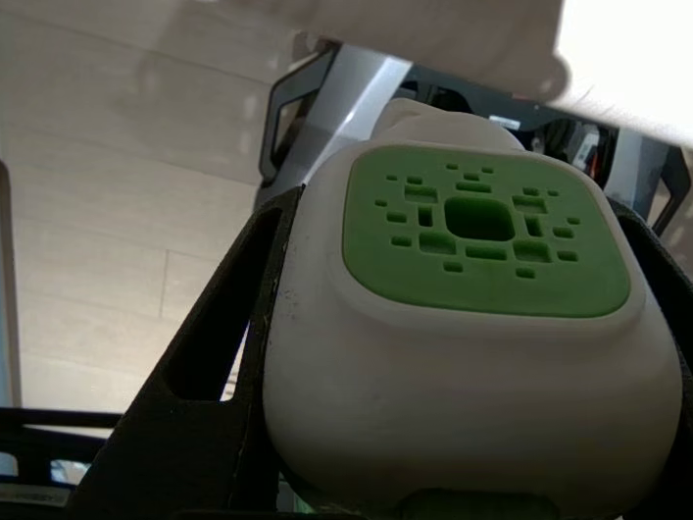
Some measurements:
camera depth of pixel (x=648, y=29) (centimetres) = 23
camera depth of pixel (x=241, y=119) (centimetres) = 91
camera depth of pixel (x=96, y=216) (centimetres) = 103
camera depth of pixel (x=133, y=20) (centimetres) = 93
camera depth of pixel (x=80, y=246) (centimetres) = 107
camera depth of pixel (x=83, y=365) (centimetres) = 126
